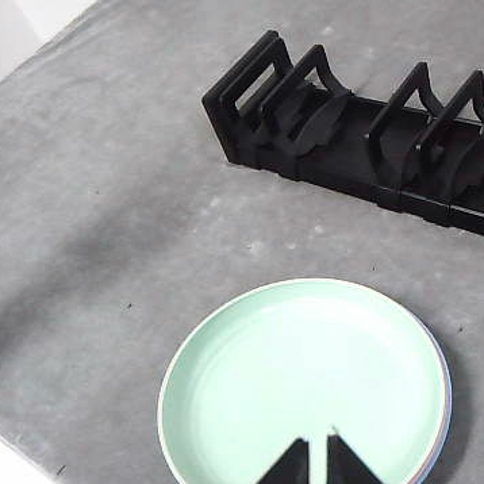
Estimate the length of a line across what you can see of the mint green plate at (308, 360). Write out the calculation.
Actual size ≈ 20.7 cm
Edge pixels: (168, 370), (443, 439)
Apparent size = √((443 − 168)² + (439 − 370)²) = 284 px
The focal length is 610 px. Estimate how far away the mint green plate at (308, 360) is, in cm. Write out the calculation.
Depth = focal length × actual size / apparent size = 610 × 20.7 / 284 = 44.5 cm
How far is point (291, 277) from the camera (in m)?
0.538
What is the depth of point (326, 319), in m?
0.489
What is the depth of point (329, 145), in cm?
60.7
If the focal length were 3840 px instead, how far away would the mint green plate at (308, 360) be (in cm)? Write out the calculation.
Depth = focal length × actual size / apparent size = 3840 × 20.7 / 284 = 279.9 cm
